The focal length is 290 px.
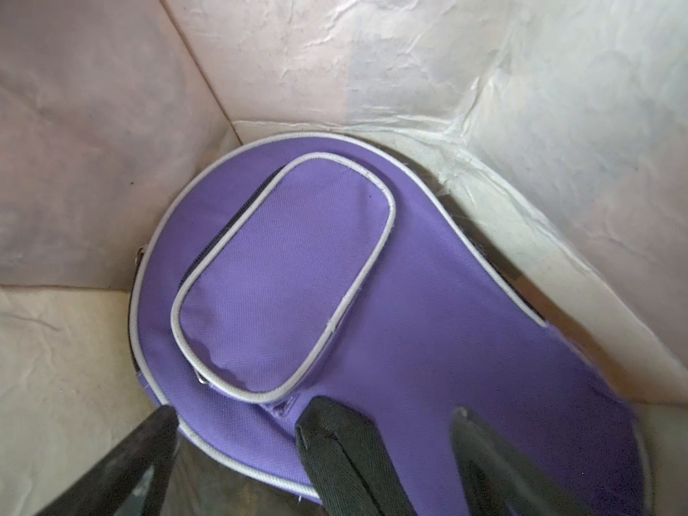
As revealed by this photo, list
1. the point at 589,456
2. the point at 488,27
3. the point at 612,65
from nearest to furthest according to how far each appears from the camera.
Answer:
the point at 612,65, the point at 488,27, the point at 589,456

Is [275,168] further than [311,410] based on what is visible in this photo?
Yes

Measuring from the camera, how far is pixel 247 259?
0.600 ft

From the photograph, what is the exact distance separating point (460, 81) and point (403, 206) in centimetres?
7.2

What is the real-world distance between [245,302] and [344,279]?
6.4 centimetres

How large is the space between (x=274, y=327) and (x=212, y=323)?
38 mm

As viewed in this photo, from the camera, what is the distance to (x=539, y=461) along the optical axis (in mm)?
166

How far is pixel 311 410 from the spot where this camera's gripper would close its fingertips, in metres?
0.08

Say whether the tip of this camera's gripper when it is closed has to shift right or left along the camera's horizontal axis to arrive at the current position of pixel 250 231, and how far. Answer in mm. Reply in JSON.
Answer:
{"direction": "left", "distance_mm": 53}

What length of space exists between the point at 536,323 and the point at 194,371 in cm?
20.7

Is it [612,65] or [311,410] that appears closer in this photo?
[612,65]

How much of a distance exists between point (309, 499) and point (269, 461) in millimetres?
29

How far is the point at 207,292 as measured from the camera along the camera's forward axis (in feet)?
0.57

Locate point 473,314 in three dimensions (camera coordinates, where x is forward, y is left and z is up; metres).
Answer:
(0.189, -0.078, -0.032)

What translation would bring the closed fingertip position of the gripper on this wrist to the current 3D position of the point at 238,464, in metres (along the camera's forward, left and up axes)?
(0.061, 0.049, -0.057)

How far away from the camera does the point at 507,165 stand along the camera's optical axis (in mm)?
184

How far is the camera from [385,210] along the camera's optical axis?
0.20m

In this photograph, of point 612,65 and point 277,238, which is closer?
point 612,65

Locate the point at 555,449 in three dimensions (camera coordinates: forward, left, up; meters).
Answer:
(0.169, -0.111, -0.095)

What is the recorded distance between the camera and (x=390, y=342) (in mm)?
181

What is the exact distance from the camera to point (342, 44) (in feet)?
0.54

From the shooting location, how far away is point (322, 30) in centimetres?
15.8

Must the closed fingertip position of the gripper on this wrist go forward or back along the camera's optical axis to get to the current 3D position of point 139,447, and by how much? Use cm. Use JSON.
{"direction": "back", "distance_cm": 2.7}

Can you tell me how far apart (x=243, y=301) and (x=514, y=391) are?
166mm

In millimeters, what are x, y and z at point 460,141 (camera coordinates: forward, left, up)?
(204, -76, 73)

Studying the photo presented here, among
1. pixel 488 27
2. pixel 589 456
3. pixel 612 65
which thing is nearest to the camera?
pixel 612 65

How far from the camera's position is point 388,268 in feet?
0.63
